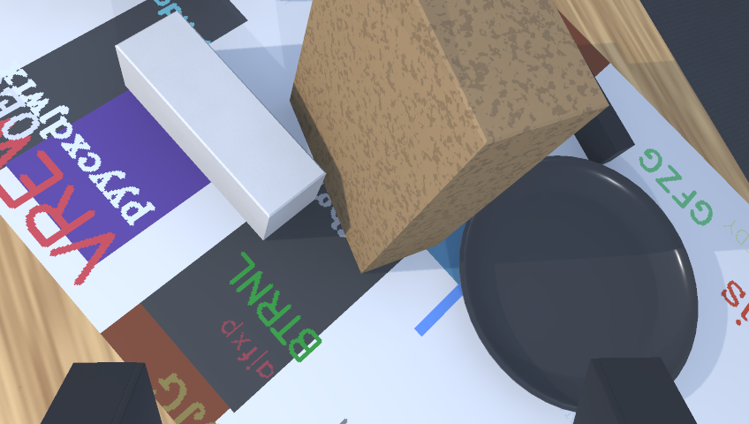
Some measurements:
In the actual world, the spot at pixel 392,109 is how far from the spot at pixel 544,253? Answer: Roughly 6 in.
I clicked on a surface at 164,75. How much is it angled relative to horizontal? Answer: Roughly 0 deg.
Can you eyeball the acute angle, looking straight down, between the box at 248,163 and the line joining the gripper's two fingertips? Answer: Roughly 47 deg.
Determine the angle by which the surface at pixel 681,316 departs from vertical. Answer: Roughly 53 deg.
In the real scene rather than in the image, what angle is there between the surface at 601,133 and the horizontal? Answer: Roughly 89 deg.
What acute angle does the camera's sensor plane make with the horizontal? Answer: Roughly 24 deg.
